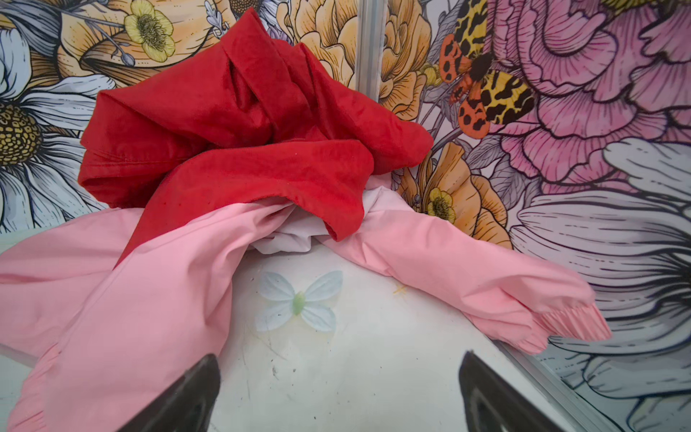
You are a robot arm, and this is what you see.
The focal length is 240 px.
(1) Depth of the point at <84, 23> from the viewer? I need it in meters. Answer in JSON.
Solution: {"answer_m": 0.320}
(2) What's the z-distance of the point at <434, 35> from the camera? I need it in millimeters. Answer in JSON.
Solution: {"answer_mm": 324}
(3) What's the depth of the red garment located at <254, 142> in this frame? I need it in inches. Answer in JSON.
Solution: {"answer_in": 11.2}
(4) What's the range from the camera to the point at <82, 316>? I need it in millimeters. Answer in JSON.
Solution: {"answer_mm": 153}
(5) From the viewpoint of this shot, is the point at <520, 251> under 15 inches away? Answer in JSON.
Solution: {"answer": true}
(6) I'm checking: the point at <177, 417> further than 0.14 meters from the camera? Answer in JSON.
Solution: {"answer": false}
